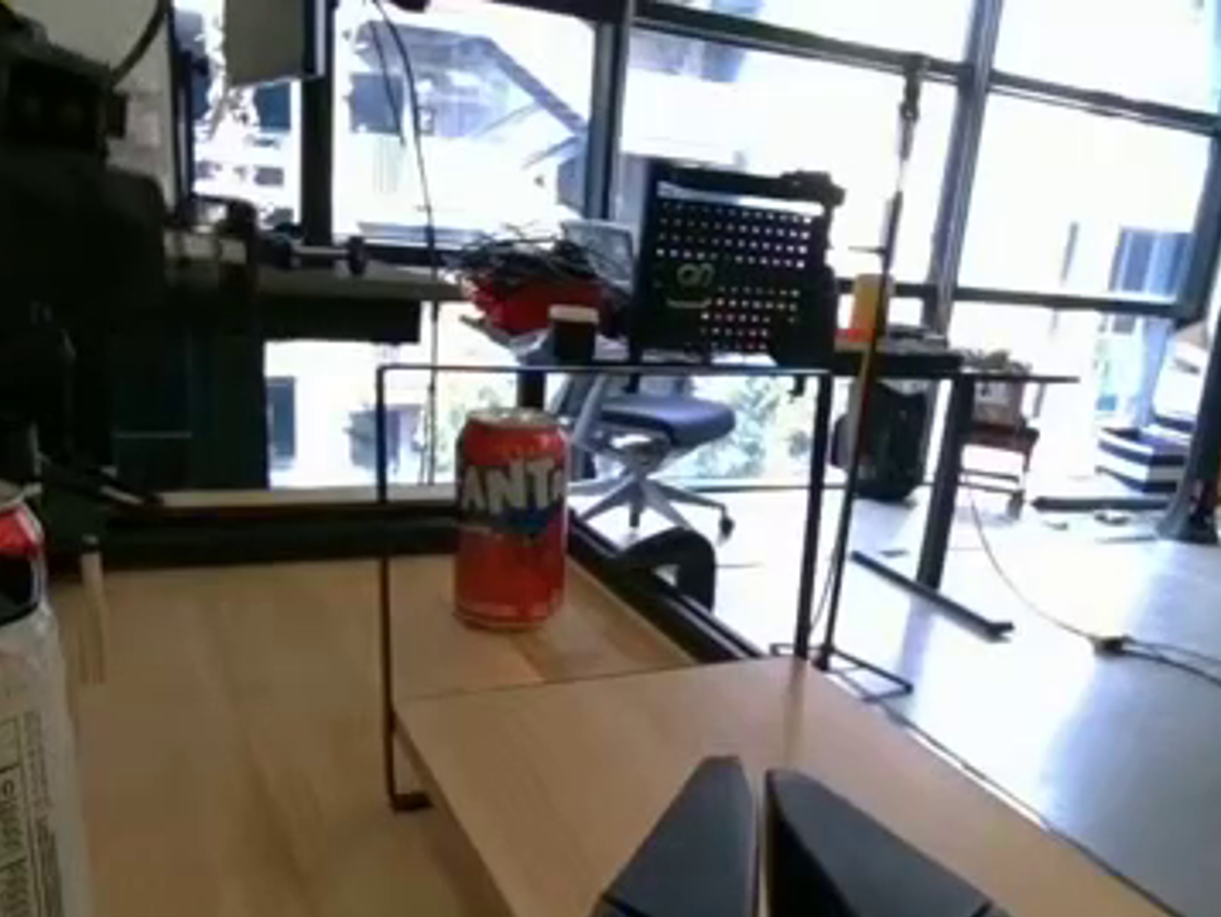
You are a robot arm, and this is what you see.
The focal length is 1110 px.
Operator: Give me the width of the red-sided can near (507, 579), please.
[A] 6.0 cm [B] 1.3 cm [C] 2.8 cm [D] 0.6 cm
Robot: [A]
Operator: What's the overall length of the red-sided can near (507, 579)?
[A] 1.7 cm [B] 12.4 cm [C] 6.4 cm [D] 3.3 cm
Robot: [B]
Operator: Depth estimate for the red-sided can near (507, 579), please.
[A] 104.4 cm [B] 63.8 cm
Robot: [B]
